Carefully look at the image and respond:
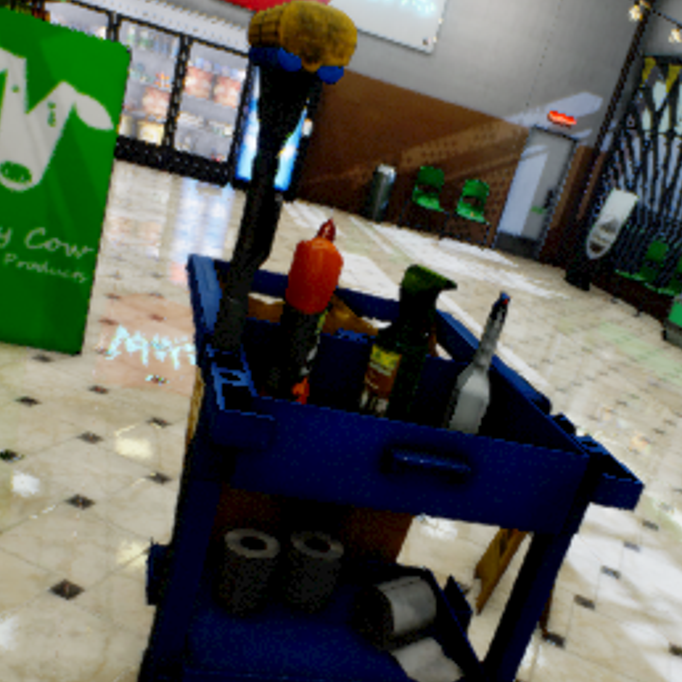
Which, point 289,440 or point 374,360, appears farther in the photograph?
point 374,360

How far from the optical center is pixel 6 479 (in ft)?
11.1

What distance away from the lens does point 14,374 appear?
4447 mm

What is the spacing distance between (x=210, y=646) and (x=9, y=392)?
9.47 ft

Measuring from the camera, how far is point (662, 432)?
6.85m

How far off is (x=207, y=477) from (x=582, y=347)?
8.51 metres

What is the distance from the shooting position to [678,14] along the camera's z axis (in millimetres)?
14760

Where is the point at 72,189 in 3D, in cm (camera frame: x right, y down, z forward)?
(-145, -79, 483)

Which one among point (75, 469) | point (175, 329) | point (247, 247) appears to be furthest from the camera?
point (175, 329)

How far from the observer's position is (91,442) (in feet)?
12.8

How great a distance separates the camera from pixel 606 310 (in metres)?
12.8

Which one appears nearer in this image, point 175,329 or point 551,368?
point 175,329

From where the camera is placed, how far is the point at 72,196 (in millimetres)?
4832

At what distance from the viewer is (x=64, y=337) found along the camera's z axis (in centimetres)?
490

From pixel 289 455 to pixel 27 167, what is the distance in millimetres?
3862

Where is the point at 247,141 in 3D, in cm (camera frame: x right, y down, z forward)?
(-144, -303, 1387)

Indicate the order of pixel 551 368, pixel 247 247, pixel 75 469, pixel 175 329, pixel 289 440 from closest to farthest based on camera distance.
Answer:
pixel 289 440 < pixel 247 247 < pixel 75 469 < pixel 175 329 < pixel 551 368

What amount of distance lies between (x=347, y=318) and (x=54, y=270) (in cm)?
295

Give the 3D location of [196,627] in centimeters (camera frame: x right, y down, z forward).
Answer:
(-30, 61, 173)

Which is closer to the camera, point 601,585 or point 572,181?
point 601,585

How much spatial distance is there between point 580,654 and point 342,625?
1.76 m

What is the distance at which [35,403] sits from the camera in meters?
4.17

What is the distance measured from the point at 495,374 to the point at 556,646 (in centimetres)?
177
